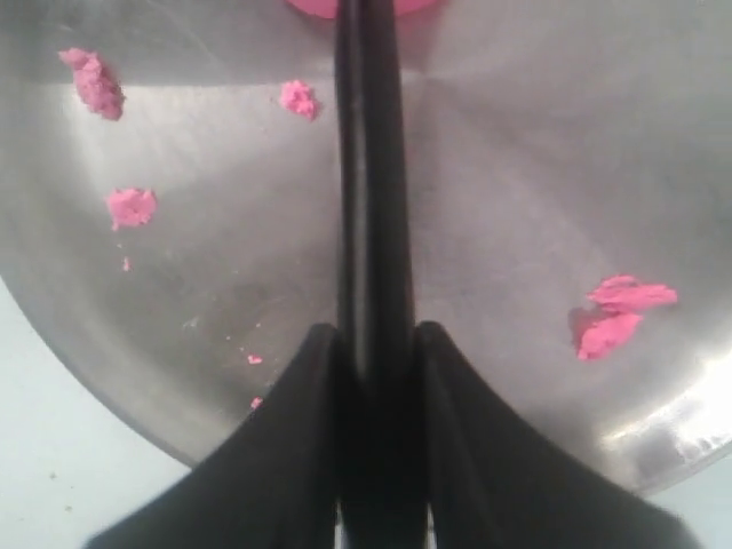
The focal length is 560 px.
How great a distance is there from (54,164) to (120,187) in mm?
19

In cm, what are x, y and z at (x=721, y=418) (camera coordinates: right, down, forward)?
(10.1, 4.7, 16.1)

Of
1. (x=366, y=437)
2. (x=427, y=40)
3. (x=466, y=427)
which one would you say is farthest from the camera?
(x=427, y=40)

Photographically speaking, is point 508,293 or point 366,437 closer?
point 366,437

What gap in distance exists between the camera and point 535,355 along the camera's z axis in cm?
16.5

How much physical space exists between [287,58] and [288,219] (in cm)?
4.5

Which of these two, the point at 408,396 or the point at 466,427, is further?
the point at 408,396

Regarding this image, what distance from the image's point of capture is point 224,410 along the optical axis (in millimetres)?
168

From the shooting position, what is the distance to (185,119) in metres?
0.162

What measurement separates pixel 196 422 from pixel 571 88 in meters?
0.143

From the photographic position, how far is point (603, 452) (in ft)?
0.539

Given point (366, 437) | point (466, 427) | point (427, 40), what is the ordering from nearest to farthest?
point (466, 427) < point (366, 437) < point (427, 40)

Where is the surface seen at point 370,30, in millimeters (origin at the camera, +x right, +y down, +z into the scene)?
(1, -43, 111)

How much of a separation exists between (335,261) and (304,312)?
0.018 m

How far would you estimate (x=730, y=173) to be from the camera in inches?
6.10

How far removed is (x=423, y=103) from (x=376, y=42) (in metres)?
0.048

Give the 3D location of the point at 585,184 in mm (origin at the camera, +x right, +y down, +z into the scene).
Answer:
(61, -18, 158)

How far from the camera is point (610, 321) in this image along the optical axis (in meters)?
0.162

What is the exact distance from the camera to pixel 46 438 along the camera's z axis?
7.04 inches

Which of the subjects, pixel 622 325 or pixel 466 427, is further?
pixel 622 325

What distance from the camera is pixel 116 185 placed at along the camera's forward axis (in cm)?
16.5

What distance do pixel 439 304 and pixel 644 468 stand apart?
0.244ft

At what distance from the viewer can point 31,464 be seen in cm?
18.1
